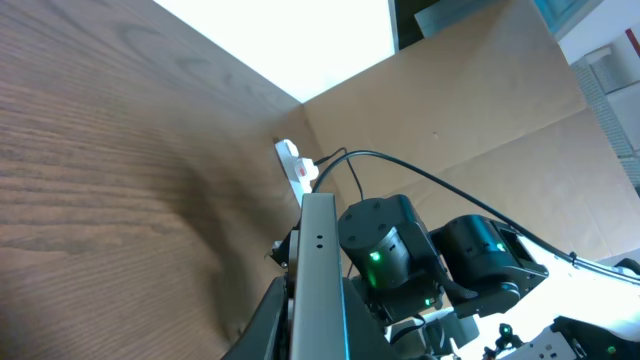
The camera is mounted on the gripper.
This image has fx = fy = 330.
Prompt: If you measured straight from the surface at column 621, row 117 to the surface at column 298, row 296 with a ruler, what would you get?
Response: 328 cm.

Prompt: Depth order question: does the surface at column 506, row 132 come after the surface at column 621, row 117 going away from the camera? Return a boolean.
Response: False

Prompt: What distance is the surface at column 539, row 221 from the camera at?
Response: 94 cm.

